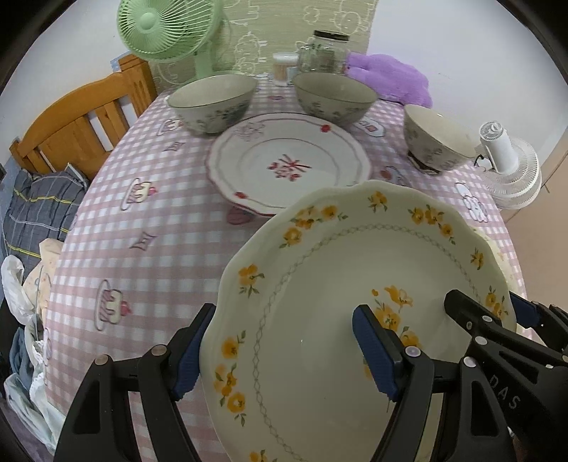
**What's the spatial distance between the surface at (x=158, y=207) and the surface at (x=450, y=197)? Measure in millimetres. Answer in a sentence.**
My estimate is 394 millimetres.

**How much distance separates the camera from the surface at (x=158, y=207)? Measure in millimetres. Tell me briefly.**
Estimated at 217 millimetres.

**Report the depth difference of the surface at (x=450, y=197) with respect to the surface at (x=163, y=249). Measure in millimetres. Answer in a sentence.**
The gap is 58 millimetres.

**Please compare the surface at (x=205, y=329) and the surface at (x=192, y=402) and say which is nearer to the camera. Answer in a sentence.**
That would be the surface at (x=205, y=329).

**Tell me how far into the scene the surface at (x=333, y=427) sits, measured from the camera. Measure in millimetres. Tell me briefly.**
Maybe 92 millimetres.

